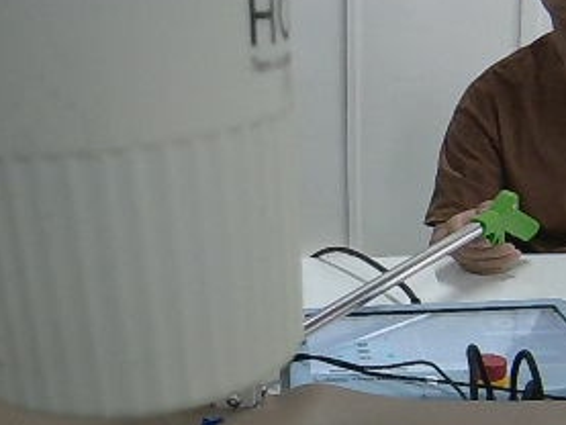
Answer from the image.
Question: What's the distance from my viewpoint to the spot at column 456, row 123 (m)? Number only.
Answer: 1.62

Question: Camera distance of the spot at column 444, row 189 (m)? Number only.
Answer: 1.60

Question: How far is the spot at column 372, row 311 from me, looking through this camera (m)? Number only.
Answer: 1.06

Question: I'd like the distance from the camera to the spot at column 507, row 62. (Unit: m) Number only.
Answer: 1.63

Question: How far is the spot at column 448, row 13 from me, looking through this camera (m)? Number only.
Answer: 2.47

